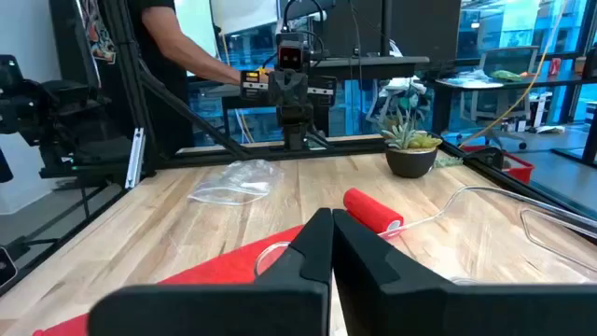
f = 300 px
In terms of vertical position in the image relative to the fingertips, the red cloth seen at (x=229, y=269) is further down.
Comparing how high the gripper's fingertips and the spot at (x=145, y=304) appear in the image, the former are higher.
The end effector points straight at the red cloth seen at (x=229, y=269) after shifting 105 mm left and 192 mm down.
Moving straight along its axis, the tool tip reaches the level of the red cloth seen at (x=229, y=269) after 211 mm.
